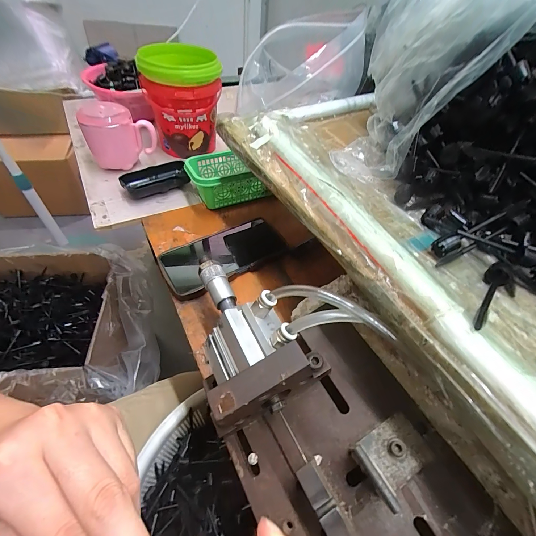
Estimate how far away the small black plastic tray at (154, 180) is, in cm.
47.4
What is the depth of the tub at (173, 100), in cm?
52.8
